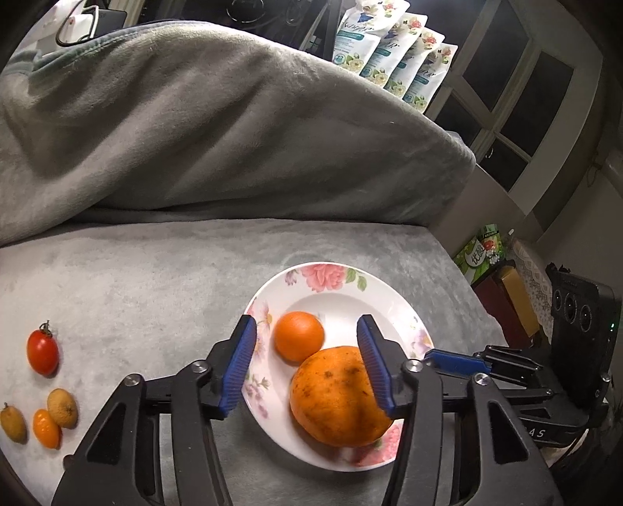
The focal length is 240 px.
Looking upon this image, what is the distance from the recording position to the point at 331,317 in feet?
0.705

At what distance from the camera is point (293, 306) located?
0.641 feet

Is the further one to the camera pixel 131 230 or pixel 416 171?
pixel 416 171

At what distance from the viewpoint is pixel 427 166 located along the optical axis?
0.325 meters

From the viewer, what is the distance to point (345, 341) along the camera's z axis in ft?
0.671

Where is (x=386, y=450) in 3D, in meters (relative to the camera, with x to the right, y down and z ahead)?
(0.056, 0.137, 0.123)

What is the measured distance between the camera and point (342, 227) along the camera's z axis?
335 millimetres

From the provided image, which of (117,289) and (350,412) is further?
(117,289)

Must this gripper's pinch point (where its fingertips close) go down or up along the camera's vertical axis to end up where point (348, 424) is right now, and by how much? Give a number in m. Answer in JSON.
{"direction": "down", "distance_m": 0.052}

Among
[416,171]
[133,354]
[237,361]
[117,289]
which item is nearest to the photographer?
[237,361]

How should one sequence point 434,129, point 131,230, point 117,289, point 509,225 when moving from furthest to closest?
point 509,225
point 434,129
point 131,230
point 117,289

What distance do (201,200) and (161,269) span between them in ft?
0.282

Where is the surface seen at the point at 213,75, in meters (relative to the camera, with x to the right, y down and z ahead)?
(-0.077, -0.150, 0.142)

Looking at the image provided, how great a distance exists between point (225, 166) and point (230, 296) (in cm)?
12.0

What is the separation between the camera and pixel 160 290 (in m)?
0.172

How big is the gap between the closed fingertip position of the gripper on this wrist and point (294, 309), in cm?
6.6

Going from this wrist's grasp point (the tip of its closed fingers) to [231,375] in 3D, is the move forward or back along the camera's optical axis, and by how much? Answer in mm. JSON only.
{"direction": "back", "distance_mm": 51}

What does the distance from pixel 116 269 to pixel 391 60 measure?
0.533 m

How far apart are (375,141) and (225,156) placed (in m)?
0.176

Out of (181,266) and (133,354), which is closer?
(133,354)

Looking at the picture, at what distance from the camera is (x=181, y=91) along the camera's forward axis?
0.460 ft

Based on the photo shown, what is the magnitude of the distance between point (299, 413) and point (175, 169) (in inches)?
8.72

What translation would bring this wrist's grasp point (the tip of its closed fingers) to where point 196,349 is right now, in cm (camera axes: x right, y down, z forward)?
(-8.2, 3.2, 2.4)

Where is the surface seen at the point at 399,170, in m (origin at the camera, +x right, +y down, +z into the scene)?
(0.134, -0.129, 0.313)

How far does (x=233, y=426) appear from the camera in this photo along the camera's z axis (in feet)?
0.417

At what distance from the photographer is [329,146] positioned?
0.792 feet
